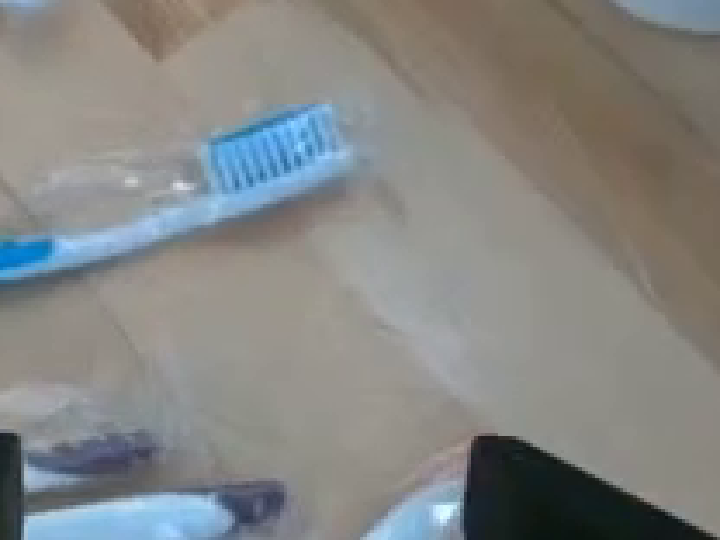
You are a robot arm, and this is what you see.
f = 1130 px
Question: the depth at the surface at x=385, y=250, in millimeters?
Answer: The surface at x=385, y=250 sits about 240 mm away.

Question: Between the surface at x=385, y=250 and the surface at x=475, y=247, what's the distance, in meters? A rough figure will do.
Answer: Somewhere around 0.02 m.

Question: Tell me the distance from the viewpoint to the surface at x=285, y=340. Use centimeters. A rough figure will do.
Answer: 23 cm, roughly.

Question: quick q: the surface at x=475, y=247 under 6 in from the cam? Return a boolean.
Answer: False

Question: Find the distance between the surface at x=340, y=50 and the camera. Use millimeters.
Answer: I'd say 257 mm.

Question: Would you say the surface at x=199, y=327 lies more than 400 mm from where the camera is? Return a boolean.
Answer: False

